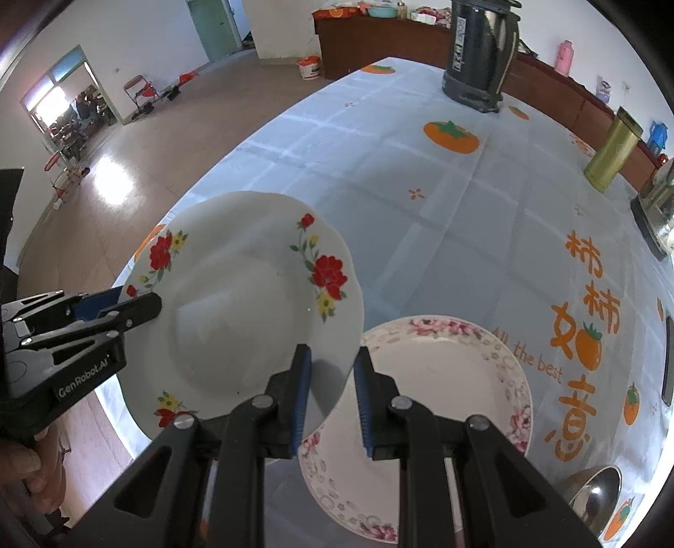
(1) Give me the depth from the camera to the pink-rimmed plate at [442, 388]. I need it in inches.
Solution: 6.7 in
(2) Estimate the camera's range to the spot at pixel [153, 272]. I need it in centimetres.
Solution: 16.0 cm
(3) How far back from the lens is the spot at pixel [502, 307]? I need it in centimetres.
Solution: 20.5 cm
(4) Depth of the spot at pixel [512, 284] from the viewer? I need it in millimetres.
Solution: 212 mm
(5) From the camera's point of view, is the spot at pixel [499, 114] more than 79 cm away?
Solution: no
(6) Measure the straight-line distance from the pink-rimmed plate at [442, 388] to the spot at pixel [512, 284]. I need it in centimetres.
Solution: 13.3 cm
